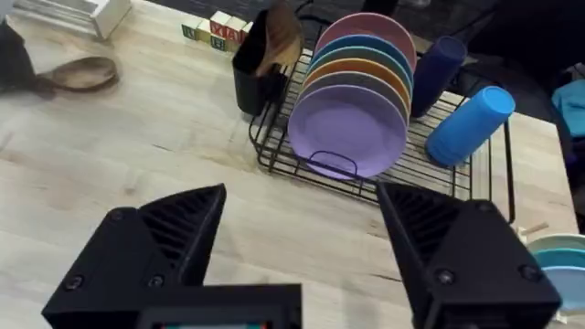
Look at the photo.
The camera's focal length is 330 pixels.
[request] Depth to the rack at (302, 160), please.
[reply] Maybe 52.0 cm.
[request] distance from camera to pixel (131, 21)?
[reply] Pixel (131, 21) sits about 66.0 cm away.
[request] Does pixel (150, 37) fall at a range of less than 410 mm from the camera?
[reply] No.
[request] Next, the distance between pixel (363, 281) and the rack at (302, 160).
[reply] I'd say 20.0 cm.
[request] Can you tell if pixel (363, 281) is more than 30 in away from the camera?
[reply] No.
